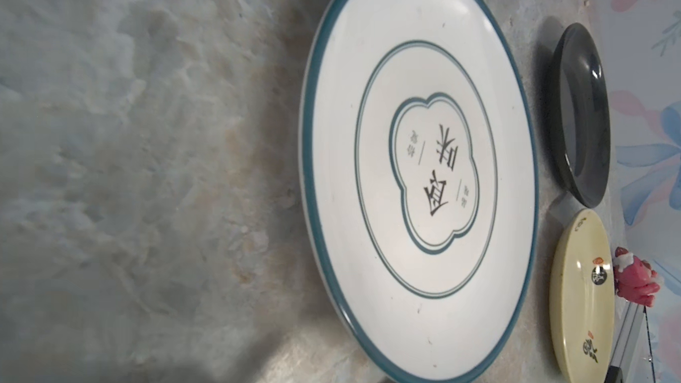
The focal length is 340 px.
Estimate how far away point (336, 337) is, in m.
0.132
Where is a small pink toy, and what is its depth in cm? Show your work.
Pixel: (638, 280)
Edge pixels: (622, 297), (643, 261)
Size in the image = √((643 - 622)² + (297 - 261)²) = 42 px
True size ≈ 4.8 cm
Distance = focal length · true size / size in the image = 340 · 4.8 / 42 = 38.9 cm
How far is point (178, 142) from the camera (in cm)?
9.7
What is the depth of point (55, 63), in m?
0.080
